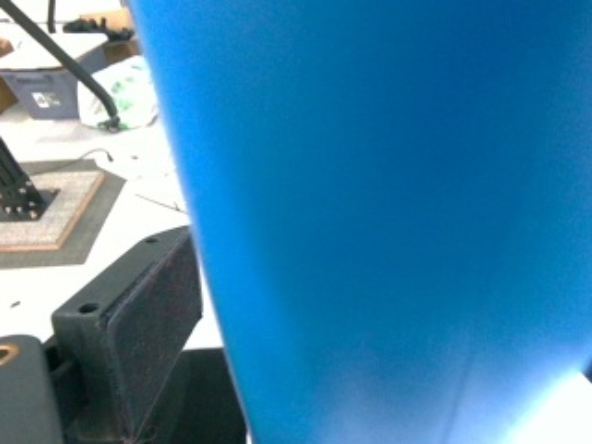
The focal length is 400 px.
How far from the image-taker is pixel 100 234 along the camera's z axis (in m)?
1.428

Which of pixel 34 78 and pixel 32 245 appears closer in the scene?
pixel 32 245

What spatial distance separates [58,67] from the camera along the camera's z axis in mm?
1982

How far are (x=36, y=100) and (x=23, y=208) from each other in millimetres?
896

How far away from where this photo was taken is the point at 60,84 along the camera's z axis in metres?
2.036

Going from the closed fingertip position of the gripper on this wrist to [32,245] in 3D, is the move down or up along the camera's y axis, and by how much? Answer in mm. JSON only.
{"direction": "down", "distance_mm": 69}

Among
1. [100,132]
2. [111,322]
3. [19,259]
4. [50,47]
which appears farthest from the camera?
[100,132]

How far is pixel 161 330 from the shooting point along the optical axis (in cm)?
8.3

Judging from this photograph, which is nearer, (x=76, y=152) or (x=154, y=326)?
(x=154, y=326)

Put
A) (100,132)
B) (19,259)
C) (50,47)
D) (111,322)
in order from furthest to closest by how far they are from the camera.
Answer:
(100,132) → (50,47) → (19,259) → (111,322)

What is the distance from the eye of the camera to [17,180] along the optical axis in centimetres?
147.0

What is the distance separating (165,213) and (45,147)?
86.2 centimetres

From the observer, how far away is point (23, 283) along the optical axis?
4.179 ft

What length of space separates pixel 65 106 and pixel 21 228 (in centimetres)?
91.2

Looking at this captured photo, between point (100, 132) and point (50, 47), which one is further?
point (100, 132)

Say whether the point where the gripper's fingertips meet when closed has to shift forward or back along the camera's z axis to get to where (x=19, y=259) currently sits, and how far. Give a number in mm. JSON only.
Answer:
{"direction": "forward", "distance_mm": 1245}

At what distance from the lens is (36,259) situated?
1351 mm

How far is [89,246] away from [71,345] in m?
1.460

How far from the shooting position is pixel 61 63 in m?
1.792

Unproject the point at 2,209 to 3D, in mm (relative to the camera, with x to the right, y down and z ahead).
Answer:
(-1077, -44, 1562)

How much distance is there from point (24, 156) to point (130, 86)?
0.568m

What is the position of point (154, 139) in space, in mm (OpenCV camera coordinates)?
(-650, -382, 1915)

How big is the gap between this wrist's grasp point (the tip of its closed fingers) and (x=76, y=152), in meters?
2.036

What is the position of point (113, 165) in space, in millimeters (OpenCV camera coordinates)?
(-764, -238, 1756)

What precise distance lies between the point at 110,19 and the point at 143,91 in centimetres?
117.5

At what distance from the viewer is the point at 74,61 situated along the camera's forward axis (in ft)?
5.947

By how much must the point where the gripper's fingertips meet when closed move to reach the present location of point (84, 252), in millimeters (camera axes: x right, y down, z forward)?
(-703, 91, 1248)
